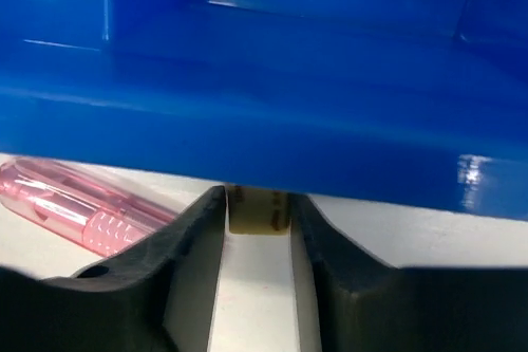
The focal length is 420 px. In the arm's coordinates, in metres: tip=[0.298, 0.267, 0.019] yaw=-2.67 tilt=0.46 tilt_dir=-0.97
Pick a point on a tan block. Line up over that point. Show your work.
Tan block: pixel (258, 215)
Going straight down, the gripper lands at: (256, 198)
Error right in the image ≈ 0.002 m
Error up in the image ≈ 0.002 m
Image right, in the arm's axes = (cos(yaw), sin(yaw)) = (cos(-2.67), sin(-2.67)) = (-0.891, -0.454)
Image up, in the arm's axes = (-sin(yaw), cos(yaw)) = (0.454, -0.891)
Move = error right × image right + error up × image up = 0.002 × (-0.891, -0.454) + 0.002 × (0.454, -0.891) = (-0.001, -0.003) m
Goal = tip + move = (0.298, 0.267) + (-0.001, -0.003) = (0.297, 0.264) m
Length of the move = √((-0.001)² + (-0.003)²) = 0.003 m
Lined up to begin with (within 0.02 m)? 0.003 < 0.02, so yes
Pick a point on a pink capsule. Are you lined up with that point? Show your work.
Pink capsule: pixel (73, 205)
Going straight down, the gripper lands at: (256, 198)
Error right in the image ≈ -0.065 m
Error up in the image ≈ -0.003 m
Image right, in the arm's axes = (cos(yaw), sin(yaw)) = (cos(-2.67), sin(-2.67)) = (-0.891, -0.454)
Image up, in the arm's axes = (-sin(yaw), cos(yaw)) = (0.454, -0.891)
Move = error right × image right + error up × image up = -0.065 × (-0.891, -0.454) + (-0.003) × (0.454, -0.891) = (0.057, 0.032) m
Goal = tip + move = (0.298, 0.267) + (0.057, 0.032) = (0.355, 0.299) m
Length of the move = √(0.057² + 0.032²) = 0.065 m
Lined up (within 0.02 m)? 0.065 ≥ 0.02, so no
